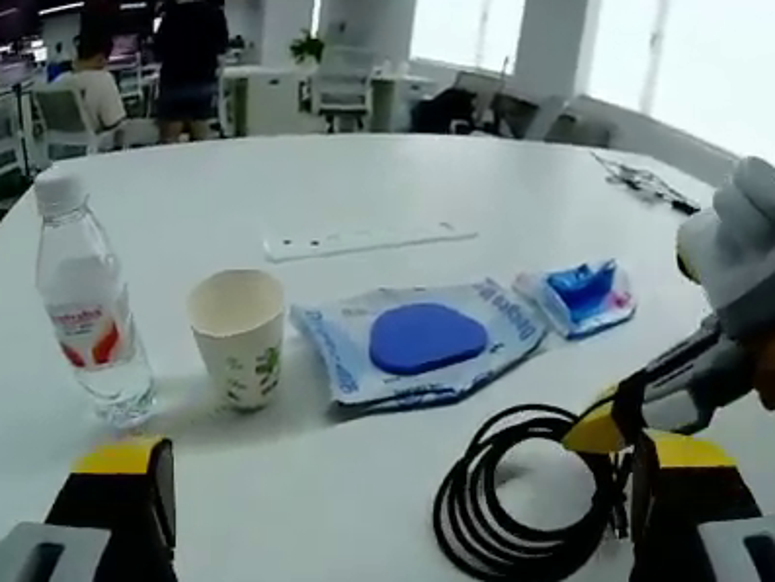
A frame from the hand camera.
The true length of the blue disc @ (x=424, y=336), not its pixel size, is 4.1in.
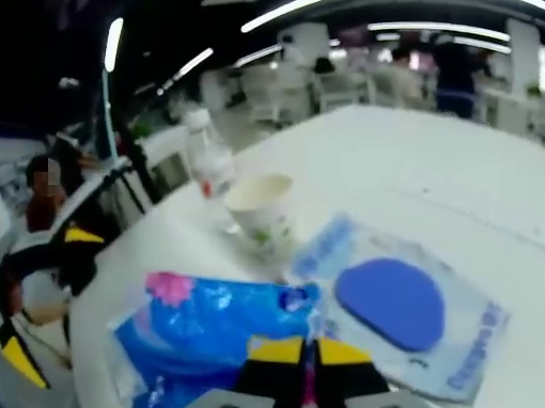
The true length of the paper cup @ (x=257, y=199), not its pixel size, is 3.5in.
